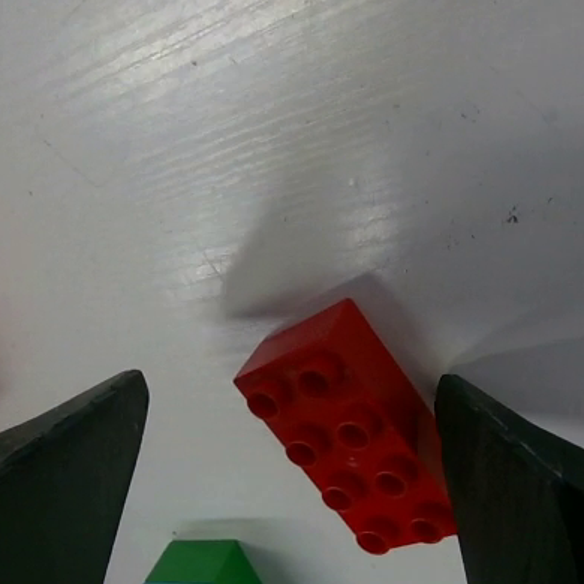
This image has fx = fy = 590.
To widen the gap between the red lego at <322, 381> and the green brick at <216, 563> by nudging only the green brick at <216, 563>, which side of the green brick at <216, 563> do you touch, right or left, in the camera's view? right
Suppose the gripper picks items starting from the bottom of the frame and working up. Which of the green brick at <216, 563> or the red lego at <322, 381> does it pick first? the green brick
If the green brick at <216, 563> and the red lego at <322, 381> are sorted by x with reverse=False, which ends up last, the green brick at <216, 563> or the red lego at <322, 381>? the red lego
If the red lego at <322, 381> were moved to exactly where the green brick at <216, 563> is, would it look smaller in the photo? yes
